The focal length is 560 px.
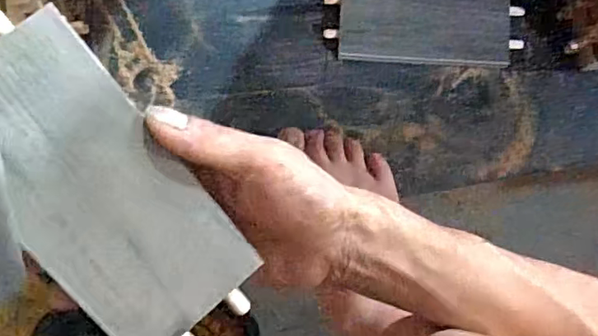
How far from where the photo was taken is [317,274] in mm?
299

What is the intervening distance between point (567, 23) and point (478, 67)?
8.6 centimetres

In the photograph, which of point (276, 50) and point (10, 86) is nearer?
point (10, 86)

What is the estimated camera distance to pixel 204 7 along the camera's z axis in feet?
1.695

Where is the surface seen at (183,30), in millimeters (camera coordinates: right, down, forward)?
(-107, -127, 514)

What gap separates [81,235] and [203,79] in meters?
0.283

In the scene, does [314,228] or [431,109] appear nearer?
[314,228]

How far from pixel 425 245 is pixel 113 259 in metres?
0.159

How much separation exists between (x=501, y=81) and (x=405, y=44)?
94mm

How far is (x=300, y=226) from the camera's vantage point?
0.276 m

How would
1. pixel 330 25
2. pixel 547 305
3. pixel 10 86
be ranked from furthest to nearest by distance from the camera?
pixel 330 25 → pixel 547 305 → pixel 10 86

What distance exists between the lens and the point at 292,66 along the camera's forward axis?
511 millimetres

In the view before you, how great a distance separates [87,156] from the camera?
24.6 cm

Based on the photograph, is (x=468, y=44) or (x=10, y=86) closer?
(x=10, y=86)

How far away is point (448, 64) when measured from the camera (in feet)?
1.706

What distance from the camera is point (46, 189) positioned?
24.1 centimetres

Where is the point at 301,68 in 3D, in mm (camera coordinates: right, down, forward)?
(3, -91, 511)

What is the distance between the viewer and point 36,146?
0.238 m

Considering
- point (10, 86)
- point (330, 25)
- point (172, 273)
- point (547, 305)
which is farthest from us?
point (330, 25)

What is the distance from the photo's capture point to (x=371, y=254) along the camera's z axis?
29.6cm

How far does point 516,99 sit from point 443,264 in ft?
0.901

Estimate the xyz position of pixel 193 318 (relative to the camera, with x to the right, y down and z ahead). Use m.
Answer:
(-0.052, 0.073, 0.270)
